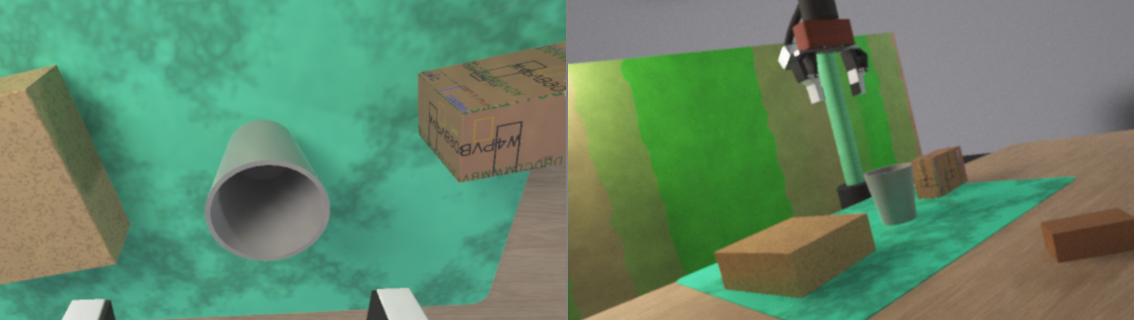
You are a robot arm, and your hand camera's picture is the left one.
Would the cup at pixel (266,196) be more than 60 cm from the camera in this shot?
No.
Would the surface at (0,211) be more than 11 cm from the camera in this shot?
Yes.
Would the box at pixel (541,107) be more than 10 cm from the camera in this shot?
Yes.
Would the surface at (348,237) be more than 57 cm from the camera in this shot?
No.
